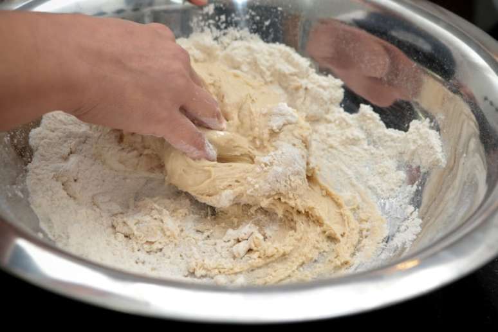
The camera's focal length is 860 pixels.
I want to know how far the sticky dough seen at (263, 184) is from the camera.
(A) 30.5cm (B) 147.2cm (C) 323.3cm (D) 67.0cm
D
